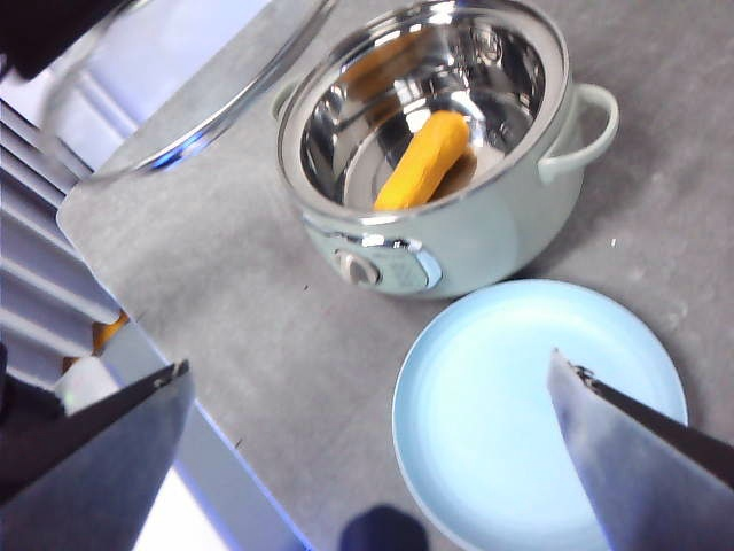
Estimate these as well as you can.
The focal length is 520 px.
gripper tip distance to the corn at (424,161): 0.327 m
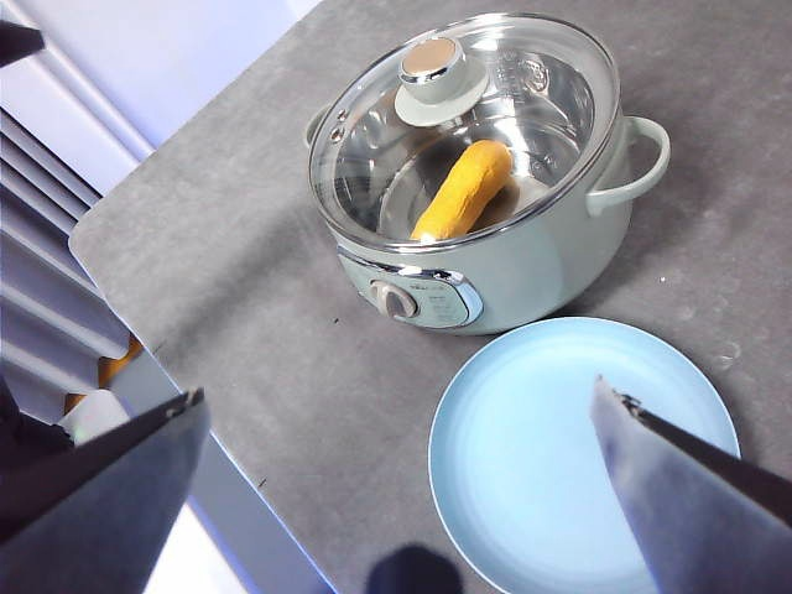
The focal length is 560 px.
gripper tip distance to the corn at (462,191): 0.337 m
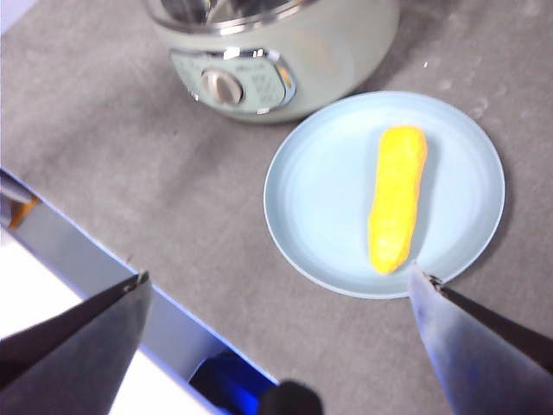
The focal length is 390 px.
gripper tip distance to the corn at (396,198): 0.201 m
